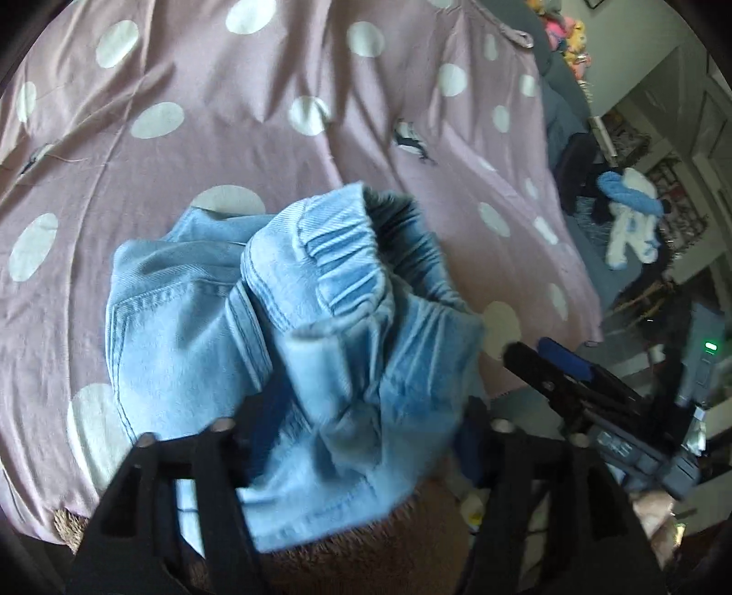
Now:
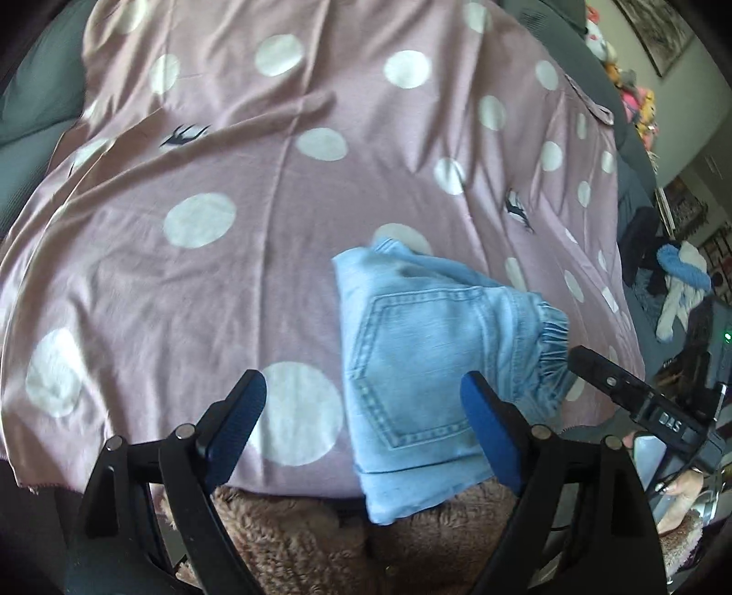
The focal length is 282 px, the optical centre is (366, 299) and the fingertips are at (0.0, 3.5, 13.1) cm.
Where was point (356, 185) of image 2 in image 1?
[183, 155]
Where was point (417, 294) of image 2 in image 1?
[162, 291]
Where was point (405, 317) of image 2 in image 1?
[148, 325]
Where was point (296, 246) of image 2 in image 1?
[101, 247]
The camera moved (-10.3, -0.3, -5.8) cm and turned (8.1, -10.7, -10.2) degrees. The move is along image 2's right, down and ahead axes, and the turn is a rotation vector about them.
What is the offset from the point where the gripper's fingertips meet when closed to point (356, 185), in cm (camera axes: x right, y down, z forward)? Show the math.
In image 1: (183, 155)
Lens distortion: too large to triangulate
Depth ≈ 31.2 cm
Right of the camera ≈ -1.1 cm
Down from the camera ≈ -13.4 cm
From the fingertips = (right, down, depth) - fingertips = (-1.1, -13.4, 31.2) - (0.0, 3.5, 13.1) = (-1.1, -16.9, 18.1) cm
Would closing now pinch that exact spot? no
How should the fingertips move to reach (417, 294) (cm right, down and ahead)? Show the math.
In image 1: (162, 291)
Lens distortion: too large to triangulate
Depth ≈ 18.5 cm
Right of the camera = (x - centre x) · depth / focal length = (417 - 366) · 18.5 / 282 = 3.3 cm
Down from the camera = (y - centre y) · depth / focal length = (294 - 299) · 18.5 / 282 = -0.3 cm
From the fingertips = (right, down, depth) - fingertips = (3.3, -0.3, 18.5) - (0.0, 3.5, 13.1) = (3.3, -3.8, 5.4) cm
Would closing now pinch that exact spot? no
